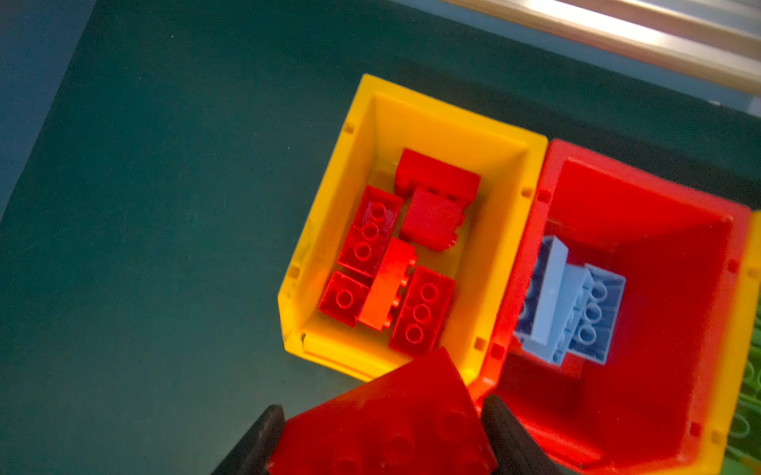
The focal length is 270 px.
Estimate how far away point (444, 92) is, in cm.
25.3
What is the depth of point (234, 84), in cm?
25.9
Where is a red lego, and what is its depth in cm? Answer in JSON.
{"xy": [432, 287], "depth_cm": 20.4}
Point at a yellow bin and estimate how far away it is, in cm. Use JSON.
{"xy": [394, 119], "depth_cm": 18.7}
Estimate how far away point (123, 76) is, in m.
0.263
